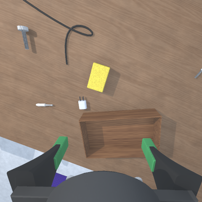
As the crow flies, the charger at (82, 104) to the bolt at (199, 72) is 41.0 centimeters.
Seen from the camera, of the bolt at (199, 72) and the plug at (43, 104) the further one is the plug.
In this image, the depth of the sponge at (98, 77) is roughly 37.2 centimeters.
